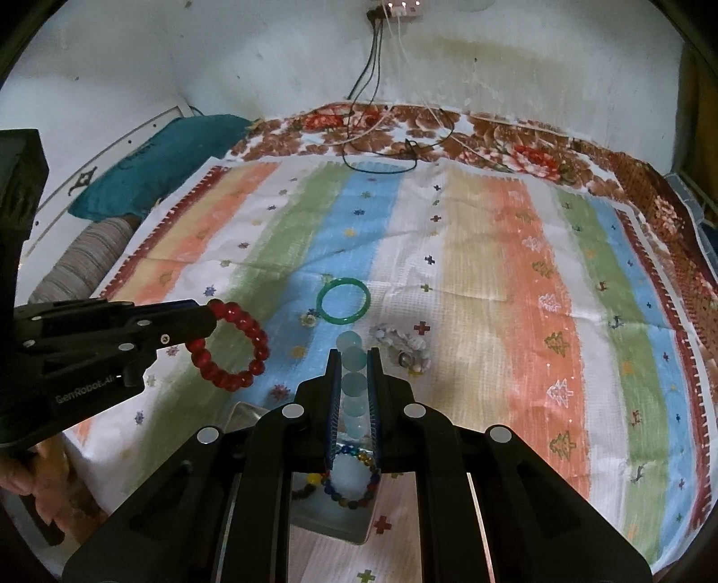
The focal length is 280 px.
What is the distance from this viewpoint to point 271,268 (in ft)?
1.404

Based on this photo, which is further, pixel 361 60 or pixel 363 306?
pixel 361 60

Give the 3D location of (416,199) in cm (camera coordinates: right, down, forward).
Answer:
(11.5, -18.5, 51.8)

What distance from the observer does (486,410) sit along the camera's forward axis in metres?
0.258

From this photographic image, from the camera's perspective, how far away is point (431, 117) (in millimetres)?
723

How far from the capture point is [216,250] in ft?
1.552

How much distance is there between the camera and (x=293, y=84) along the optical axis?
0.789 m

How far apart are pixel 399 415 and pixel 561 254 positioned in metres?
0.493

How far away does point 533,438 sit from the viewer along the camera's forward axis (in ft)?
0.742

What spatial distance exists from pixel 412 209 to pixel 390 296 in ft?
0.705

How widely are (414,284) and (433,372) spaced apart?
5.15 inches

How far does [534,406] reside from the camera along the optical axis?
0.823 ft

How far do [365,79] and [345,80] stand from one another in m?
0.072

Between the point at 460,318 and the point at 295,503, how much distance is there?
28.9 centimetres

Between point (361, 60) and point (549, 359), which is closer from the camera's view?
point (549, 359)

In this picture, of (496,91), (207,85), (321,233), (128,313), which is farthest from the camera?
(207,85)

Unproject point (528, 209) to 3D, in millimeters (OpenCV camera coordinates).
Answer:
(360, -177, 486)

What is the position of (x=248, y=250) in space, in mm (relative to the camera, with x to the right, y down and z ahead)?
(-195, -76, 462)

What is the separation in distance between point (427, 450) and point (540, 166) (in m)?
0.818

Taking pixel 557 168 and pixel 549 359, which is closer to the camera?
pixel 549 359

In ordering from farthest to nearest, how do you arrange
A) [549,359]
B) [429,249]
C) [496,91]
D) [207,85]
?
[207,85] → [496,91] → [429,249] → [549,359]

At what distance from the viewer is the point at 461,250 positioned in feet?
1.359

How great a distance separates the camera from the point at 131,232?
536 millimetres
